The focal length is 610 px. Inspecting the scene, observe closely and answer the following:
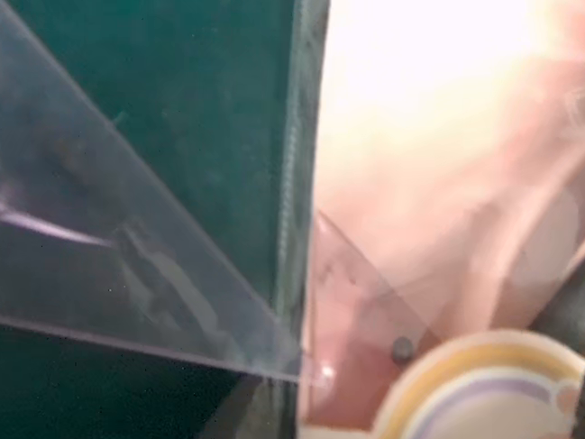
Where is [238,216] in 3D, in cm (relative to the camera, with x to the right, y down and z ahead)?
(-0.8, -0.1, 10.3)

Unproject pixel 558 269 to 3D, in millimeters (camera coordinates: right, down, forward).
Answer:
(48, 9, 107)

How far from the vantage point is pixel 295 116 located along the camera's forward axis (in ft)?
0.343

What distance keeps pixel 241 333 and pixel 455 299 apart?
0.036 metres

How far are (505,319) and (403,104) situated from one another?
4.0cm

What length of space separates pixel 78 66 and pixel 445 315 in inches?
2.72

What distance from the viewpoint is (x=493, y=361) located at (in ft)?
0.300

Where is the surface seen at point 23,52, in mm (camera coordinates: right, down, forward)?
(-36, -22, 91)

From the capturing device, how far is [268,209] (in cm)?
10.5

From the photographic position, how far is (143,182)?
98 mm

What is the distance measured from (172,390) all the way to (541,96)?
0.256 feet

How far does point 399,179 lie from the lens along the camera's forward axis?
10.8 centimetres

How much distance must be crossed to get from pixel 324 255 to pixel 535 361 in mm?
37

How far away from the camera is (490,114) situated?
109 millimetres

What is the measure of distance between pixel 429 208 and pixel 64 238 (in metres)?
0.056

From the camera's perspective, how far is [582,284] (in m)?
0.105

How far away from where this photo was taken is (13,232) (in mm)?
93

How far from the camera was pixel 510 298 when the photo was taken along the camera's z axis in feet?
0.352
